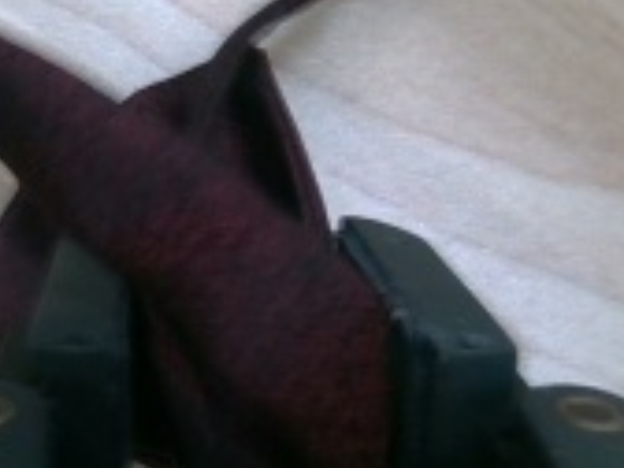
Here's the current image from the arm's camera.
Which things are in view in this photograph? Dark maroon fabric, gripper fingers, pale striped surface
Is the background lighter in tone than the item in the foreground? Yes, the background is lighter than the item in the foreground.
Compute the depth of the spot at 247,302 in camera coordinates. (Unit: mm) about 86 mm
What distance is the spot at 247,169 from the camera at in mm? about 97 mm
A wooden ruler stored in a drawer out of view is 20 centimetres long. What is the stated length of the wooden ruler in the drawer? The wooden ruler is stated to be 20 centimetres long.
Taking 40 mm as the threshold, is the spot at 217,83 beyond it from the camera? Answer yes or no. yes
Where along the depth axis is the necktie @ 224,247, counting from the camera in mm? about 87 mm
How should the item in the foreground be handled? Grip gently and avoid snagging it
